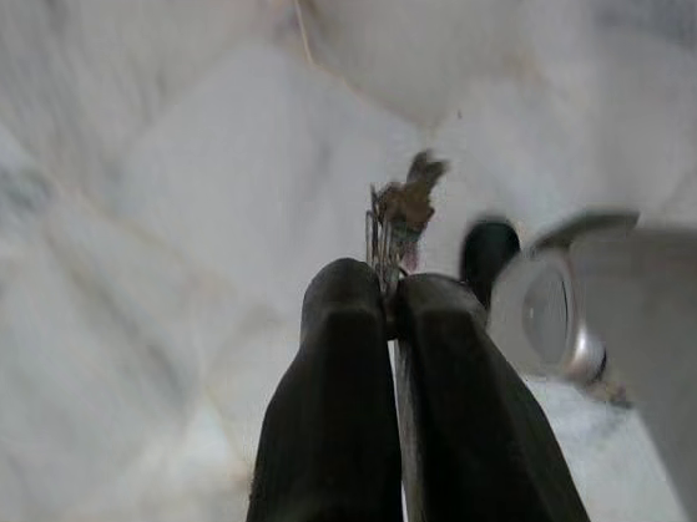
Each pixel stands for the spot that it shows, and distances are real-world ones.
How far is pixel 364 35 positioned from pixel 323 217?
218 mm

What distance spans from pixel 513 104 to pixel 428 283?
0.557m

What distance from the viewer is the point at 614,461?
0.612 metres

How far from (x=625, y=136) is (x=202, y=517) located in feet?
2.347

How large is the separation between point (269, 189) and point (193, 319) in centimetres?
19.1

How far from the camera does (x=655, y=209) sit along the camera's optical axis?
1.930 feet

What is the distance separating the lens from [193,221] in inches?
24.49

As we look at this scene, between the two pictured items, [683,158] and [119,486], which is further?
[119,486]

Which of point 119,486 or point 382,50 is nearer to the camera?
point 382,50

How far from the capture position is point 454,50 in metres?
0.582

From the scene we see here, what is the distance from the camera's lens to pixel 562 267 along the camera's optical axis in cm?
25.8

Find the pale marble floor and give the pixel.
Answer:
(109, 212)

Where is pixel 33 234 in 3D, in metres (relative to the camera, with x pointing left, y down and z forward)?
(0.404, -0.033, 0.641)

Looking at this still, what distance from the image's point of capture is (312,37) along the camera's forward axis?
58.9 centimetres

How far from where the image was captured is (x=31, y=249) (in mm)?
644

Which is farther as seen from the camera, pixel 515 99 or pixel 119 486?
pixel 119 486

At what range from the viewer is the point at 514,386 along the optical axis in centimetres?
6.6

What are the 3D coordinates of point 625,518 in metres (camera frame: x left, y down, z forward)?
(-0.345, 0.322, 0.622)
